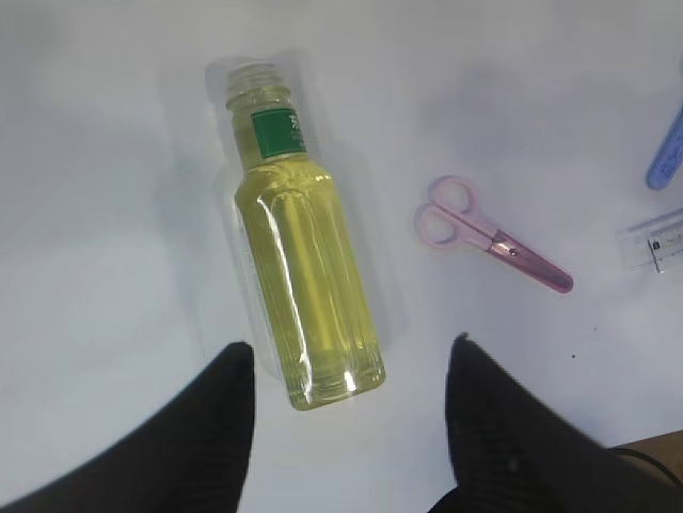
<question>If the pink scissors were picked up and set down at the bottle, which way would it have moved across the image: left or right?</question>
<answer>left</answer>
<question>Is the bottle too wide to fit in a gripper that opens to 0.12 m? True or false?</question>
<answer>false</answer>
